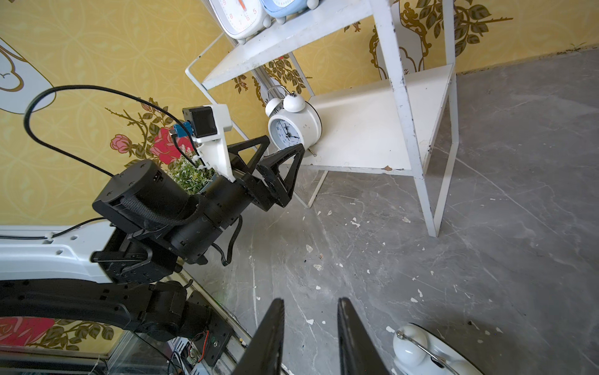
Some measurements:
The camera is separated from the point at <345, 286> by 37.8 centimeters.
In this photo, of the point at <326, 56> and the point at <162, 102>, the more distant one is the point at <326, 56>.
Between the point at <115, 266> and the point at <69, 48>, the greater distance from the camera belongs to the point at <69, 48>.
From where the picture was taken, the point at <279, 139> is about 38.2 centimeters away.
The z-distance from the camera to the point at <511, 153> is 36.7 centimeters.
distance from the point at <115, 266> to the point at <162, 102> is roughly 60.1 centimeters
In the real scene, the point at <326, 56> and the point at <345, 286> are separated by 74.4 centimeters, point to point.
